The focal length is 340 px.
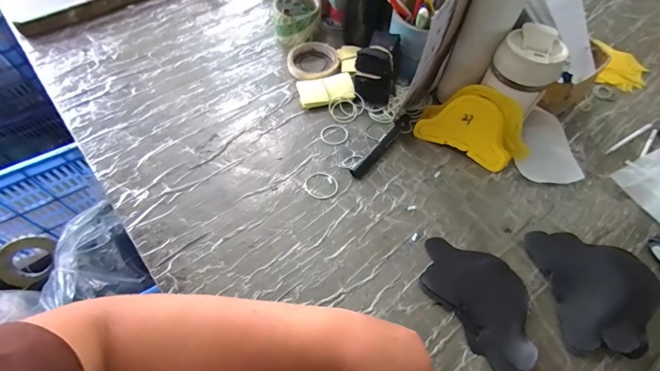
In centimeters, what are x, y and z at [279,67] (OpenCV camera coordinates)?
(-9.2, -21.6, 62.6)

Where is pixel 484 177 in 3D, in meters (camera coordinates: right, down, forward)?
(0.228, -0.012, 0.504)

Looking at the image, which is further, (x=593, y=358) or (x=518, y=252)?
(x=518, y=252)

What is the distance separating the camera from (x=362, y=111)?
568 mm

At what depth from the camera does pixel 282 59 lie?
25.02 inches

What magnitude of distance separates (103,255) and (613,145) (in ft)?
3.170

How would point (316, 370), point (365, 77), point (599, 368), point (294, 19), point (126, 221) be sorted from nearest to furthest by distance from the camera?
point (316, 370)
point (599, 368)
point (126, 221)
point (365, 77)
point (294, 19)

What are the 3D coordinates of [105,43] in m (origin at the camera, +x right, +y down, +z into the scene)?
(-0.423, -0.267, 0.644)

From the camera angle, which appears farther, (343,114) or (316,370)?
(343,114)

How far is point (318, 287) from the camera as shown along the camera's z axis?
417mm

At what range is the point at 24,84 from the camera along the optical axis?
1.102 metres

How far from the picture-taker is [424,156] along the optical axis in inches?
20.69

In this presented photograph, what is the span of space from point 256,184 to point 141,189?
16.0 centimetres

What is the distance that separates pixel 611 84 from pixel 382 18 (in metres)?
0.421

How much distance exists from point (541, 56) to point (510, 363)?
0.352 meters

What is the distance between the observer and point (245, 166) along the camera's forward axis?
0.509 meters

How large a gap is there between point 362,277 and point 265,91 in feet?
1.181

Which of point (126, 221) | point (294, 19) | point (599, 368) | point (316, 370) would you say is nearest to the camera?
point (316, 370)

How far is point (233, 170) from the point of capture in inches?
19.89

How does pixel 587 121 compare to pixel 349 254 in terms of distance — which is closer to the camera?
pixel 349 254

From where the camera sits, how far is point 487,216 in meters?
0.471

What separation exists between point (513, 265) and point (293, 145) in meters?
0.350

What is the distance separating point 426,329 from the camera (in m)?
0.394
